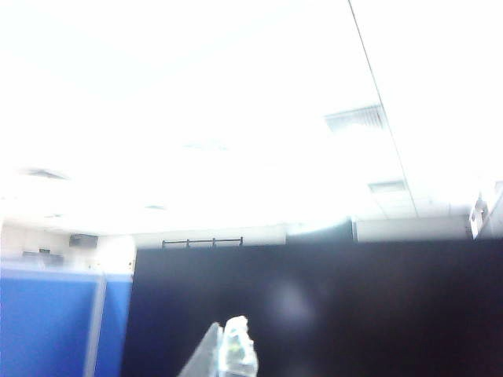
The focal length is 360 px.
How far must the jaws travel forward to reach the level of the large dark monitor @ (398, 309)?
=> 23.8 cm
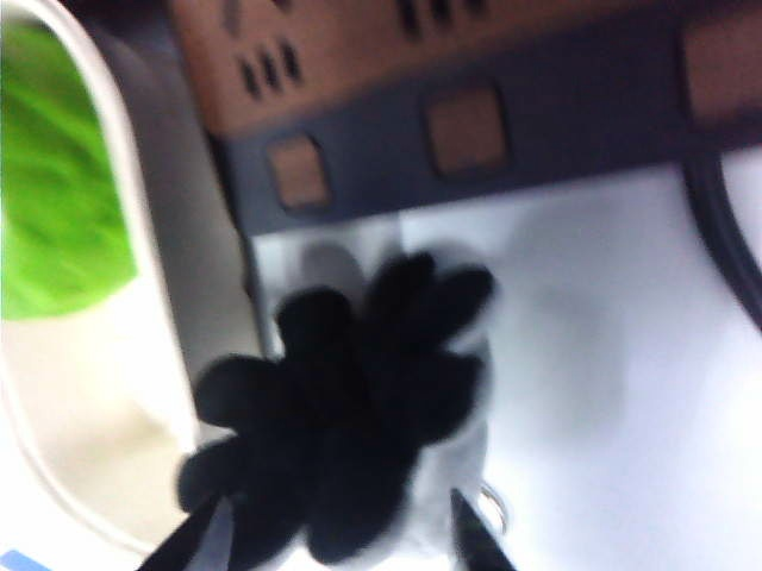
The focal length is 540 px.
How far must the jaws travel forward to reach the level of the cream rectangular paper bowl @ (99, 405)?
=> 10.8 cm
